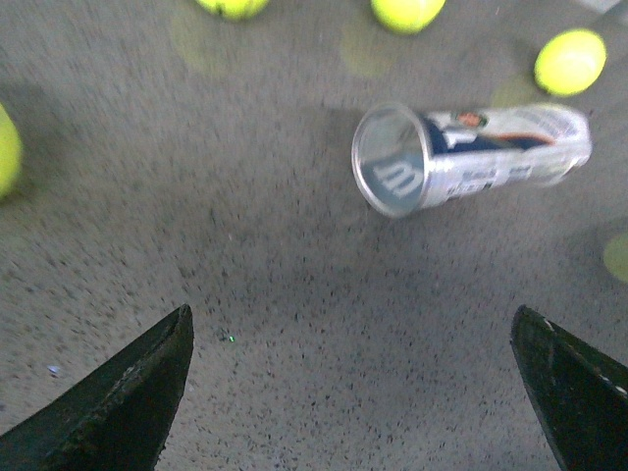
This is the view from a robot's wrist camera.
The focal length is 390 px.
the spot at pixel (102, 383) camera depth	7.1 cm
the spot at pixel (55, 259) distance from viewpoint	19.3 cm
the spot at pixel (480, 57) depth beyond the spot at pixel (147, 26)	16.8 cm
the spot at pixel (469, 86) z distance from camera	40.1 cm
